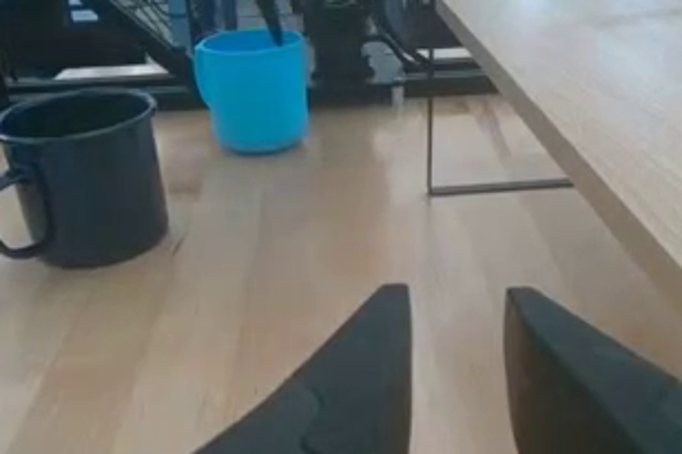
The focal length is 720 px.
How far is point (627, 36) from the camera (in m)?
0.35
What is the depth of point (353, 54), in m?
0.71
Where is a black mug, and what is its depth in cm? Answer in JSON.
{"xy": [78, 151], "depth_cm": 42.4}
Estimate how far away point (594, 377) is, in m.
0.08
